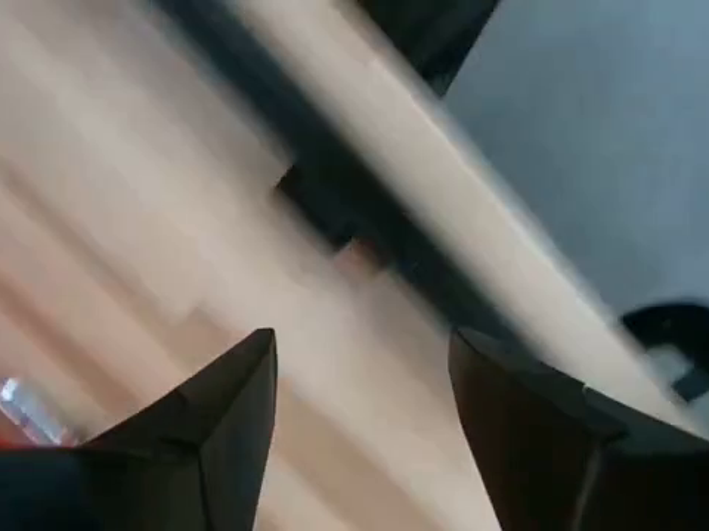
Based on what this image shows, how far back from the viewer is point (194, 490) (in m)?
0.05

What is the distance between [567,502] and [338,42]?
0.14 metres

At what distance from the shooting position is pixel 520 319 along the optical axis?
0.567 feet

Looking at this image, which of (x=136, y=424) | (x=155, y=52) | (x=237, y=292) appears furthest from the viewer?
(x=237, y=292)

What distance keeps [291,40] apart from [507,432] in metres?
0.13

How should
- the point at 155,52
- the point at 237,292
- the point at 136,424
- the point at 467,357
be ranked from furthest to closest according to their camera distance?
the point at 237,292 → the point at 155,52 → the point at 467,357 → the point at 136,424

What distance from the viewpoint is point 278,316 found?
0.19 m

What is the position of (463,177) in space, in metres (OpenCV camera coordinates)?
(0.037, -0.030, 0.167)

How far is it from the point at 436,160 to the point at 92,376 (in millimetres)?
171

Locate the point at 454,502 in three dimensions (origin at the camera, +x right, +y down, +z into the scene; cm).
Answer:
(4.3, 10.2, 20.9)

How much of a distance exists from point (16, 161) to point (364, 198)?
0.14m

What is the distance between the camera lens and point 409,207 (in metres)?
0.16

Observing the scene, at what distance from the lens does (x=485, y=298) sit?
172mm

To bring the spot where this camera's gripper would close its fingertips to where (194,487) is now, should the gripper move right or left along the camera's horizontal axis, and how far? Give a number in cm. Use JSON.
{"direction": "left", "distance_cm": 2.2}

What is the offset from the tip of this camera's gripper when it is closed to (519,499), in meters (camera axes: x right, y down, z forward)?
(0.022, 0.019, -0.031)

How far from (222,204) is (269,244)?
0.02m

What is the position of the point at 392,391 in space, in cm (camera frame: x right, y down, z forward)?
(1.5, 5.1, 19.6)

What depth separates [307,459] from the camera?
208 millimetres

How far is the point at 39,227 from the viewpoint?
185mm

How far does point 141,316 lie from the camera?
194 millimetres

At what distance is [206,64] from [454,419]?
6.51 inches

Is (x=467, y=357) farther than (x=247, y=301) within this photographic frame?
No

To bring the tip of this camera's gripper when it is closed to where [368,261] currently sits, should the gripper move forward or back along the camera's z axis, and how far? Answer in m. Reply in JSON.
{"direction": "forward", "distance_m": 0.069}

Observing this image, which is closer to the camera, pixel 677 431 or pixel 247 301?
pixel 677 431

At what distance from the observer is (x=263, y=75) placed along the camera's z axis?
0.15m

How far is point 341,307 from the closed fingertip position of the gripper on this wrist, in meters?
0.08

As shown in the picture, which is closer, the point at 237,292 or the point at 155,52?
the point at 155,52
